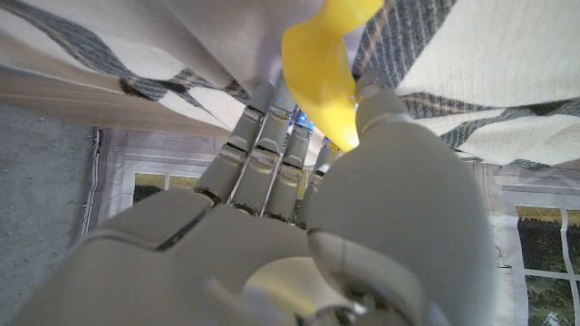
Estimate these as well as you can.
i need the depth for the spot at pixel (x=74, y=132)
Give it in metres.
Depth: 0.523 metres.
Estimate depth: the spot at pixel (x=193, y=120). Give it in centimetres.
Depth: 37.6 centimetres.
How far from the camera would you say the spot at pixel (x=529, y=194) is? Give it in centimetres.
Somewhere near 43.9 centimetres.
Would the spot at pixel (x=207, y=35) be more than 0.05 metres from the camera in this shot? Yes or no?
Yes.
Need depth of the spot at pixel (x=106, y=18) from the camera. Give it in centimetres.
The spot at pixel (x=106, y=18) sits about 13.1 centimetres away.
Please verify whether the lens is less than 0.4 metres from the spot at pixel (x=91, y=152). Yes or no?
No.
